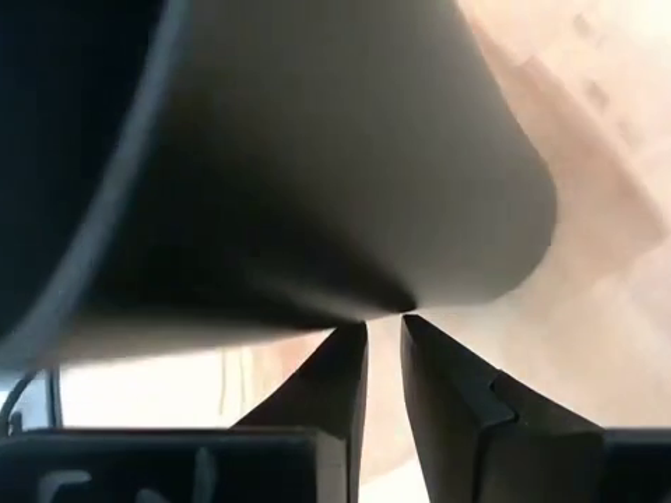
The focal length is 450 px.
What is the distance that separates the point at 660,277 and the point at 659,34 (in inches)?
2.79

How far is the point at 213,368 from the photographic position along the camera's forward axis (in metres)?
0.22

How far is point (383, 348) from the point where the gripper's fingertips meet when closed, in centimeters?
5.7

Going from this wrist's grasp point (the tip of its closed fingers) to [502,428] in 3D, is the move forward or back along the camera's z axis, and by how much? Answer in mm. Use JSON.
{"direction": "back", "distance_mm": 51}

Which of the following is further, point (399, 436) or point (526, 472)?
point (399, 436)

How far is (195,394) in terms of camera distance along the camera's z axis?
22.3cm

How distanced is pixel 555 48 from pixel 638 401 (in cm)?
11.0

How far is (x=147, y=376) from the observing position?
0.25 metres

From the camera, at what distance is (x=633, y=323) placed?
118 millimetres

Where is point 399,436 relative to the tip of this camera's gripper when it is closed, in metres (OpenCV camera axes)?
(0.009, 0.043, 0.044)

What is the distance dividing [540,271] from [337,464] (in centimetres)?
11.4

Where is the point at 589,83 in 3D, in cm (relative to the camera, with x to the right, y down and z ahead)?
(7.8, -5.2, 13.7)

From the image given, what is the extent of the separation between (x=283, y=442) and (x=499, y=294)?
0.382ft

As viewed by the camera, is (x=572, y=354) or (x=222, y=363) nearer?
(x=572, y=354)

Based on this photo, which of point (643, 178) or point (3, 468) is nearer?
point (3, 468)

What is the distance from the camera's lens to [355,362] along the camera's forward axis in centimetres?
7.9

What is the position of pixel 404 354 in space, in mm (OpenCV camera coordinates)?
(16, 23, 101)

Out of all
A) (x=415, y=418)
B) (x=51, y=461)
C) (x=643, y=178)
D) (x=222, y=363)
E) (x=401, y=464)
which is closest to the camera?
(x=51, y=461)

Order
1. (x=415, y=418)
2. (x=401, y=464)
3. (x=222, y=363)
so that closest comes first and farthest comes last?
(x=415, y=418) < (x=401, y=464) < (x=222, y=363)

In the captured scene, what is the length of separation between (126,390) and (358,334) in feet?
0.72

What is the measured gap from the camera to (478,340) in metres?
0.14

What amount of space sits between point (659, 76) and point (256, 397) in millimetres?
184

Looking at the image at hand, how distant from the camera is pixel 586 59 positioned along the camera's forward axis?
0.14m

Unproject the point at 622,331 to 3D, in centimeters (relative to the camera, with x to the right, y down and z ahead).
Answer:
(7.8, 2.2, 12.0)

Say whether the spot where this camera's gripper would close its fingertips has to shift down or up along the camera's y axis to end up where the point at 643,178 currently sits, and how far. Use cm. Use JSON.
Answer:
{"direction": "up", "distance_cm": 4.0}

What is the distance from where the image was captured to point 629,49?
132 millimetres

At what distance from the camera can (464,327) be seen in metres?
0.15
